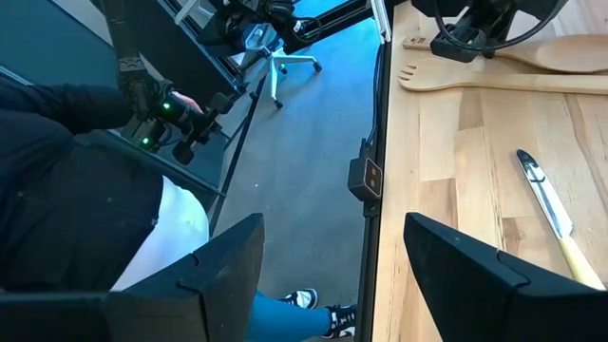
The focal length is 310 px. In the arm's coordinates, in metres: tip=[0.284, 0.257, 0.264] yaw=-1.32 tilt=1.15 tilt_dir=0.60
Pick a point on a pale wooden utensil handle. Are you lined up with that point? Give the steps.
Pale wooden utensil handle: pixel (583, 272)
Going straight down, the gripper lands at: (498, 340)
Gap right in the picture ≈ 0.084 m
Gap up in the picture ≈ 0.046 m
Picture right, in the arm's axes = (cos(yaw), sin(yaw)) = (cos(-1.32), sin(-1.32)) = (0.248, -0.969)
Picture up, in the arm's axes = (-sin(yaw), cos(yaw)) = (0.969, 0.248)
Move = gap right × picture right + gap up × picture up = 0.084 × (0.248, -0.969) + 0.046 × (0.969, 0.248) = (0.065, -0.070) m
New position = tip + move = (0.284, 0.257) + (0.065, -0.070) = (0.349, 0.187) m
Distance to move = √(0.065² + (-0.070)²) = 0.096 m
Lined up (within 0.02 m)? 0.096 ≥ 0.02, so no
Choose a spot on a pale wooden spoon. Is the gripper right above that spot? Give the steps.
Pale wooden spoon: pixel (573, 53)
Going straight down, the gripper lands at: (498, 340)
Gap right in the picture ≈ 0.186 m
Gap up in the picture ≈ 0.290 m
Picture right, in the arm's axes = (cos(yaw), sin(yaw)) = (cos(-1.32), sin(-1.32)) = (0.248, -0.969)
Picture up, in the arm's axes = (-sin(yaw), cos(yaw)) = (0.969, 0.248)
Move = gap right × picture right + gap up × picture up = 0.186 × (0.248, -0.969) + 0.290 × (0.969, 0.248) = (0.327, -0.108) m
New position = tip + move = (0.284, 0.257) + (0.327, -0.108) = (0.611, 0.149) m
Distance to move = √(0.327² + (-0.108)²) = 0.344 m
Lined up (within 0.02 m)? 0.344 ≥ 0.02, so no
